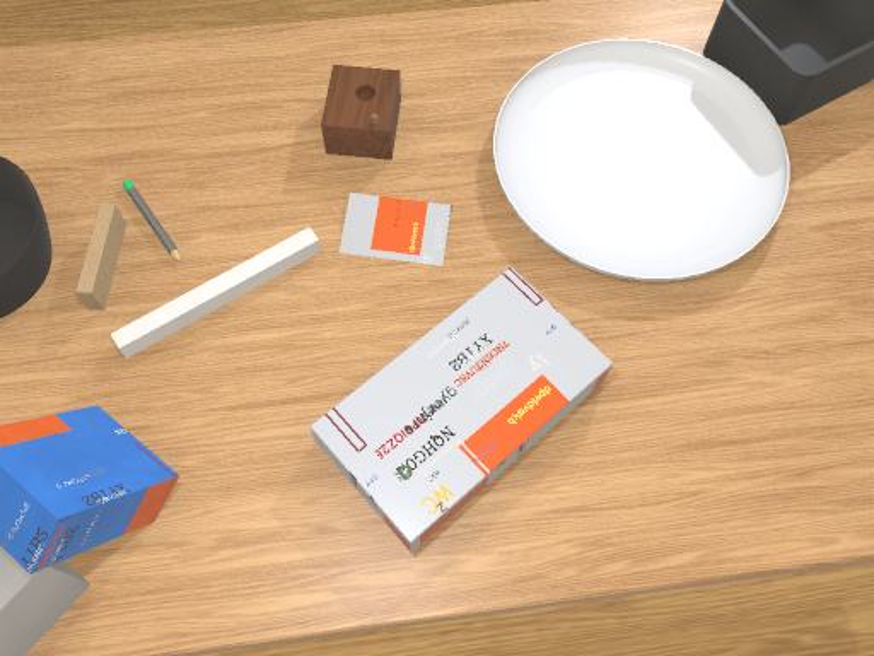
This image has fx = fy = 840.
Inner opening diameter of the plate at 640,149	26.6 cm
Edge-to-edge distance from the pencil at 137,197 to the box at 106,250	1.5 cm
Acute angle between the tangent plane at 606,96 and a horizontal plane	0 degrees
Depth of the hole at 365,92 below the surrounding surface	1.0 cm
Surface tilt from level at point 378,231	9 degrees
